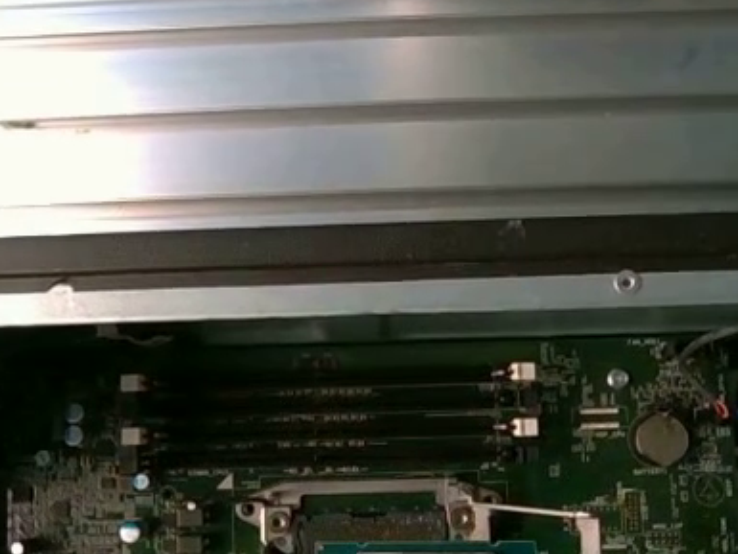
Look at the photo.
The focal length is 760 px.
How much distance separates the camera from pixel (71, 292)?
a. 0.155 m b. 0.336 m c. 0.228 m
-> a
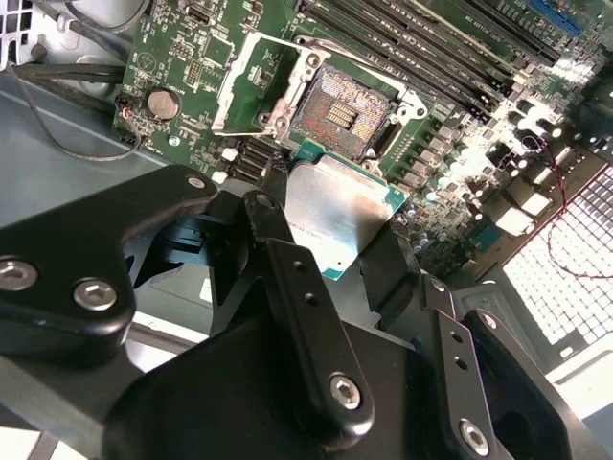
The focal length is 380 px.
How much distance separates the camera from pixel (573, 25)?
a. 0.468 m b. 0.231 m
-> b
